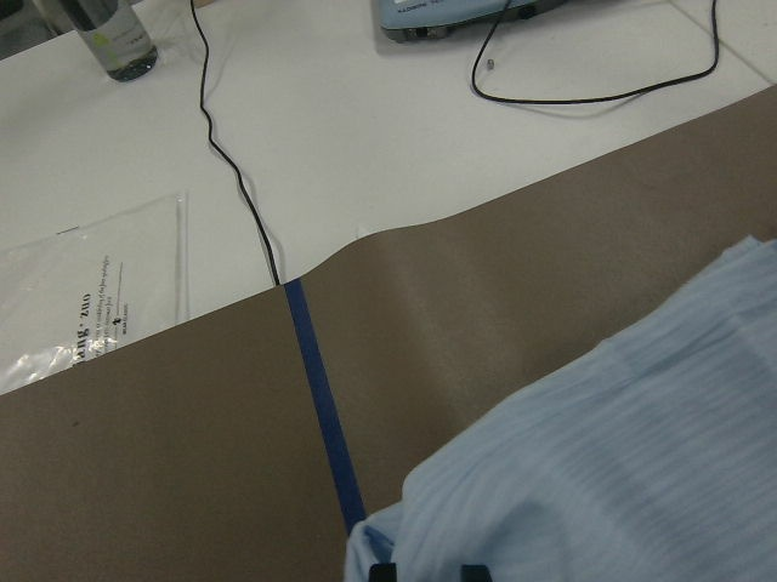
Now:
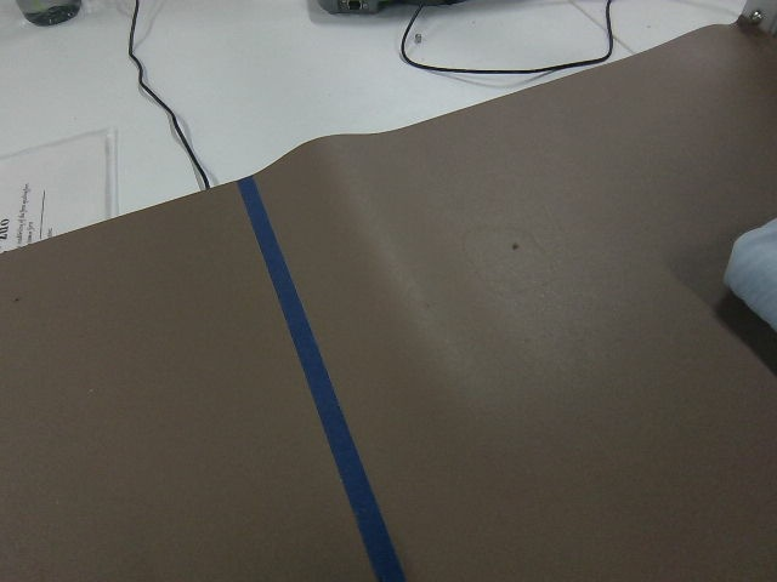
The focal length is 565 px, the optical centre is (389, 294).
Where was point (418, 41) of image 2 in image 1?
[490, 68]
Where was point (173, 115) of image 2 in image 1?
[239, 174]
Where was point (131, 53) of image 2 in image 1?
[202, 106]
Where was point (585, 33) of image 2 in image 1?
[685, 40]
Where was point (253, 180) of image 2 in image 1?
[299, 282]
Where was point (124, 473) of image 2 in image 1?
out of view
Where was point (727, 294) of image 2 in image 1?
out of view
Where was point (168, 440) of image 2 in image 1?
out of view
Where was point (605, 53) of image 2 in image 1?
[708, 66]
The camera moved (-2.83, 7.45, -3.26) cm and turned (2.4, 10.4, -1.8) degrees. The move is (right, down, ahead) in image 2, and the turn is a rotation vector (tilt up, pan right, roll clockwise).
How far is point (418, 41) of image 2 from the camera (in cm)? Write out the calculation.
Same point in image 1: (490, 68)
Lens distortion: small
Without the rotation = (490, 68) rotated by (-2.4, -10.4, 1.8) degrees = (392, 100)
Parallax in y = 100 − 41 = 59 px
Pixels from centre = 100 − 294 = -194 px
Depth = (focal length × move down − pixels from centre × move ahead) / parallax = (565 × 7.45 − (-194) × (-3.26)) / 59 = (4209.25 − 632.44) / 59 = 3576.81 / 59 = 60.6 cm
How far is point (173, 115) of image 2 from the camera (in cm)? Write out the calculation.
Same point in image 1: (239, 174)
Lens distortion: small
Without the rotation = (239, 174) rotated by (-2.4, -10.4, 1.8) degrees = (128, 185)
Parallax in y = 185 − 115 = 70 px
Pixels from centre = 185 − 294 = -109 px
Depth = (focal length × move down − pixels from centre × move ahead) / parallax = (565 × 7.45 − (-109) × (-3.26)) / 70 = (4209.25 − 355.34) / 70 = 3853.91 / 70 = 55.1 cm
